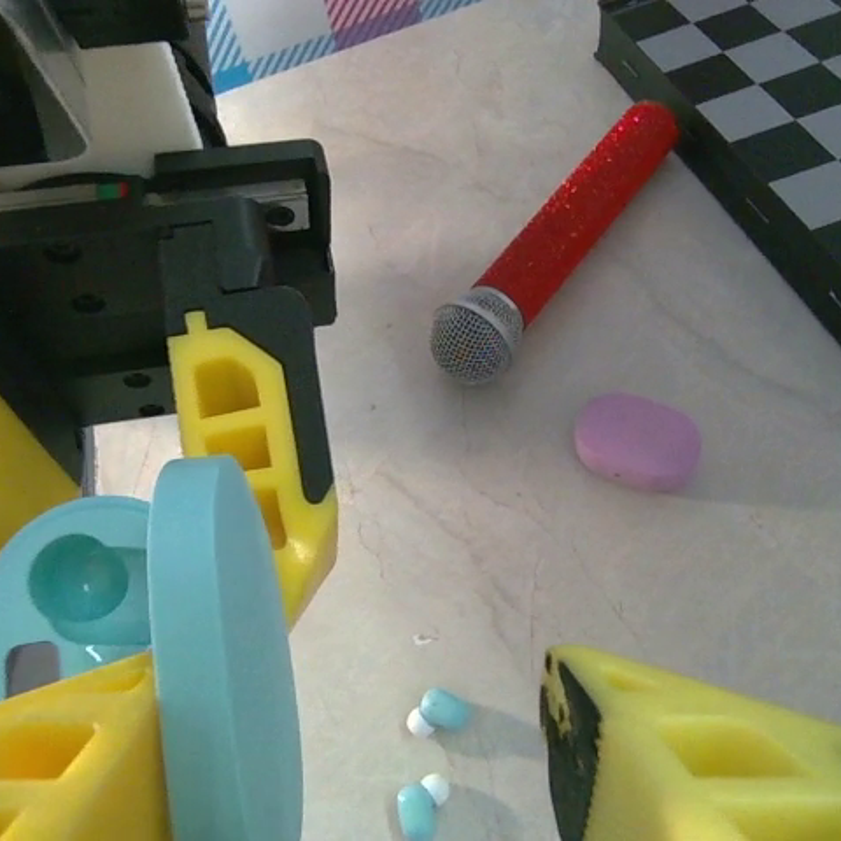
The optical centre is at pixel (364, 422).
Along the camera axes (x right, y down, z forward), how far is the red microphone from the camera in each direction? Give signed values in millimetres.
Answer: [111, -107, 396]
